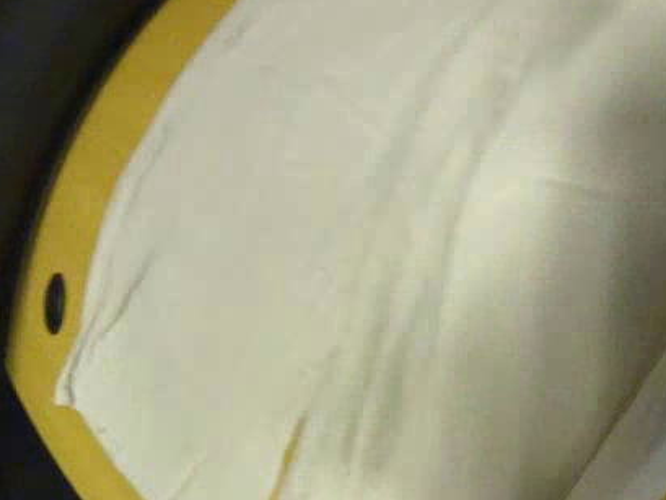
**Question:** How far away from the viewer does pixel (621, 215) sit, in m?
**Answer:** approximately 0.149 meters

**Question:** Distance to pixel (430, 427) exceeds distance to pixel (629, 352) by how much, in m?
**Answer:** approximately 0.043 meters

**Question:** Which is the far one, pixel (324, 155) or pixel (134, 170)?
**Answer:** pixel (134, 170)

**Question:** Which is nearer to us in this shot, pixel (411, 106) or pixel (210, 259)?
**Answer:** pixel (411, 106)

